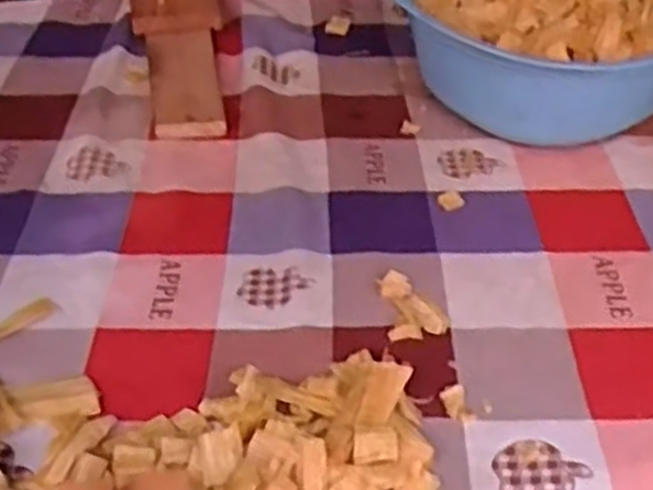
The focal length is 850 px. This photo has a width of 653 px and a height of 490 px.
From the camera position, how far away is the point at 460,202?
66.0cm

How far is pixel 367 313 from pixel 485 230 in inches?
4.98

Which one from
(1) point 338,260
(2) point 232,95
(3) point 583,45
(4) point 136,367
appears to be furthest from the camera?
(2) point 232,95

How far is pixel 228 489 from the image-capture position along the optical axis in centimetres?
45.5

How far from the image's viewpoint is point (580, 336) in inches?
21.71

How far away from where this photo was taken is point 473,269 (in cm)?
59.8

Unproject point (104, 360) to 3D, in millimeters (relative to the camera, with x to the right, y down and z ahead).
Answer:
(-141, 74, 540)

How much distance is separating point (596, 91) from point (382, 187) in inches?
7.20

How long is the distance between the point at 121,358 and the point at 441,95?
0.362m

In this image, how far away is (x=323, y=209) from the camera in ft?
2.148

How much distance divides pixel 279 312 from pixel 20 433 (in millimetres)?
177

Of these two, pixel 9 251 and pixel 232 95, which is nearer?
pixel 9 251

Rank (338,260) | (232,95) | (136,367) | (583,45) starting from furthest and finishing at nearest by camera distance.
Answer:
(232,95), (583,45), (338,260), (136,367)

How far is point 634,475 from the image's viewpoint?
469 mm

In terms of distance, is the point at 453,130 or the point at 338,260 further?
the point at 453,130

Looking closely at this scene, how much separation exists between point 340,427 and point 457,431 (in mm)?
71

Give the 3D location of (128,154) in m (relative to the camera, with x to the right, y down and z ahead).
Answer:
(-0.168, -0.077, 0.719)

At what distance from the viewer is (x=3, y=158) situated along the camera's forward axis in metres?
0.720

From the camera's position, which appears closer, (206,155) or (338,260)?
(338,260)

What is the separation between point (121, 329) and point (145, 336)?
0.68 inches

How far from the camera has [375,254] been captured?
1.998ft

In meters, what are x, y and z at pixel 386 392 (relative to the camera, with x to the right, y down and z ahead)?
(0.035, 0.085, 0.491)

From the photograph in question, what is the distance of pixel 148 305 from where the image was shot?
0.576 m
